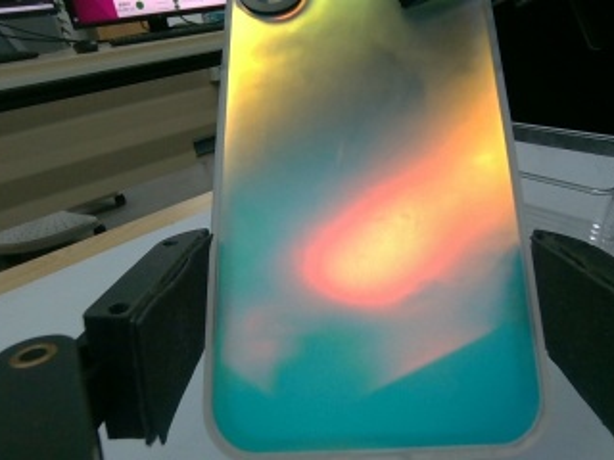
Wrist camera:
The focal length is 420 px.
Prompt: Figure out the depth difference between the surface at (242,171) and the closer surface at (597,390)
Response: 32 mm

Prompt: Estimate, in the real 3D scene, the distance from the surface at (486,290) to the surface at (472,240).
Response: 12 mm

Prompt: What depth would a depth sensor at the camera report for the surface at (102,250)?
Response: 457 mm

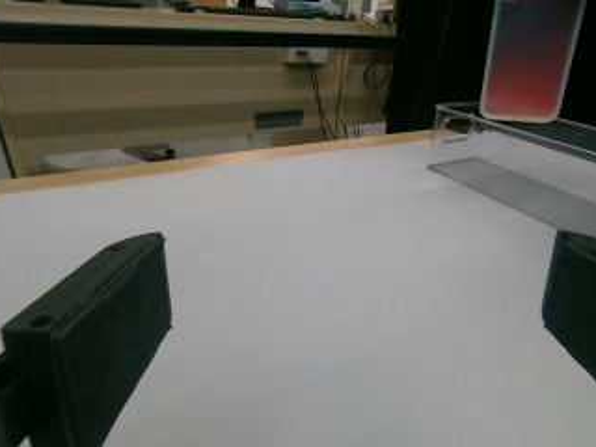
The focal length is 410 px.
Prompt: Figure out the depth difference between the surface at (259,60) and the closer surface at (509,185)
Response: 1025 mm

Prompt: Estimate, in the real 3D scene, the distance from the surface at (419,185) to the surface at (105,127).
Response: 1200 mm

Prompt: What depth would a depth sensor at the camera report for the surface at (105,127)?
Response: 1323 mm

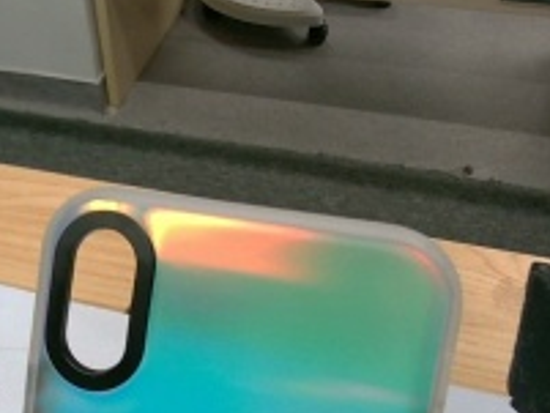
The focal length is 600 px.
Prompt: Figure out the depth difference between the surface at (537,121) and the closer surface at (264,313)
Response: 1442 mm

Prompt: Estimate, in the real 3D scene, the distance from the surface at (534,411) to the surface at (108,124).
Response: 1431 mm

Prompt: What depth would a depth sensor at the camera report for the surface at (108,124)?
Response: 1431 mm

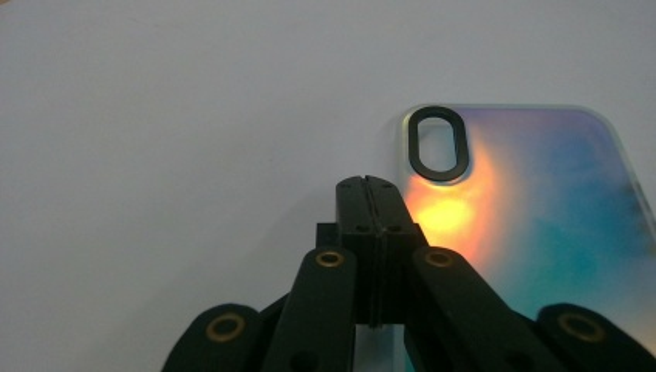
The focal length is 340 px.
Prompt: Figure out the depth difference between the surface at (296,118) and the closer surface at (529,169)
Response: 21 mm

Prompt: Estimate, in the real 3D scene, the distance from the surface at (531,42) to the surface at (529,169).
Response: 72 mm

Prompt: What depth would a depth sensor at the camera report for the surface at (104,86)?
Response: 161 mm

